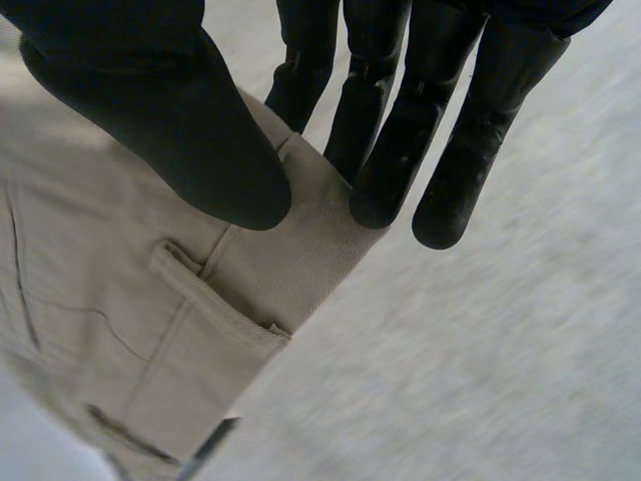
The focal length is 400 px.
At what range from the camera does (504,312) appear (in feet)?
1.85

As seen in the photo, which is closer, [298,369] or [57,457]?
[57,457]

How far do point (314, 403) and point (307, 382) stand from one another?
0.103ft

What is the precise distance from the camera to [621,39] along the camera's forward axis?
1.979 ft

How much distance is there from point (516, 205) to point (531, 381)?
9.88 inches

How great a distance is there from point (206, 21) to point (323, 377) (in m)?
0.63

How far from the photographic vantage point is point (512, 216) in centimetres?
58.4

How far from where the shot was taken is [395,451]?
0.55 metres

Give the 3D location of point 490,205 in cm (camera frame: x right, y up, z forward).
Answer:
(26.0, 4.7, 59.0)

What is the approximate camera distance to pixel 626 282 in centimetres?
55.1

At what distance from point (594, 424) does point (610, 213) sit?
0.966 ft

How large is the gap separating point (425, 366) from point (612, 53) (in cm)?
55.7

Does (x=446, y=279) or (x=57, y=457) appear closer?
(x=57, y=457)

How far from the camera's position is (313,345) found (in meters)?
0.59

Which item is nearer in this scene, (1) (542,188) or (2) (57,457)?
(2) (57,457)

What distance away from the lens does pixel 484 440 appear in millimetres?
542

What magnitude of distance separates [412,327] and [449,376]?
8.5 centimetres

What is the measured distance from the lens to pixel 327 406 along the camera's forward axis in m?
0.57

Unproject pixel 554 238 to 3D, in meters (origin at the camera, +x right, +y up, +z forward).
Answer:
(0.347, -0.003, 0.572)

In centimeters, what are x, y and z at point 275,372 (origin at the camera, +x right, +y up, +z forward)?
(-6.1, -20.2, 59.0)

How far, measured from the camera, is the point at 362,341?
0.58 m
